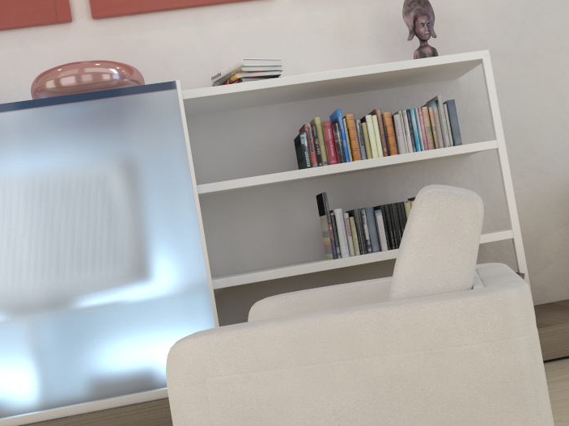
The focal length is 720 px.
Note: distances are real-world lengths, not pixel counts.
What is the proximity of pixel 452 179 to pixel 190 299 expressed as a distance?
174cm

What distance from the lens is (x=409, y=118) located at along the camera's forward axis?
3670 millimetres

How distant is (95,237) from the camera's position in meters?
3.16

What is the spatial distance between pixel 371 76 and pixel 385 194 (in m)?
0.71

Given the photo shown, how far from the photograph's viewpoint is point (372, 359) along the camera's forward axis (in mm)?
1697

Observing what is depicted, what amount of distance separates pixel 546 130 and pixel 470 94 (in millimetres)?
500

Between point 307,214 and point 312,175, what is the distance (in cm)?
49

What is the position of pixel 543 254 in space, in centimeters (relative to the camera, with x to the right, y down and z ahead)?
(149, 24, 414)

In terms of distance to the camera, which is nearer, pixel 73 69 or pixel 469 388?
pixel 469 388

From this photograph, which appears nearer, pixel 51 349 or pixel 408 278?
pixel 408 278

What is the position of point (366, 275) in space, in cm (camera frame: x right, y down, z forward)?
(45, 35, 400)

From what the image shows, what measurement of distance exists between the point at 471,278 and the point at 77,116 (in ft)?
6.71

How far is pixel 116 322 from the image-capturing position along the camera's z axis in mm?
3152

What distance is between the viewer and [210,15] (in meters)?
3.97

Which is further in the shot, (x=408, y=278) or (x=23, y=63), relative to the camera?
(x=23, y=63)

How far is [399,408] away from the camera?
168 cm

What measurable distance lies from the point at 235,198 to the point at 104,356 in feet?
3.87

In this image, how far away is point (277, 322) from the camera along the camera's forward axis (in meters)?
1.76

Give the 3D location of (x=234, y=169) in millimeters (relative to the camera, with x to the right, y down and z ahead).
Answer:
(-275, -240, 3936)

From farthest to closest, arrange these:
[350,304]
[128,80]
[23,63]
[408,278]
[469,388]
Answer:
[23,63], [128,80], [350,304], [408,278], [469,388]

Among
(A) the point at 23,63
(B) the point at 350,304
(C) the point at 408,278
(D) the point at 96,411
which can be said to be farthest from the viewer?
(A) the point at 23,63

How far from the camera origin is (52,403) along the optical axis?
3101 mm

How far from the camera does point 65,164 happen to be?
3.16 metres
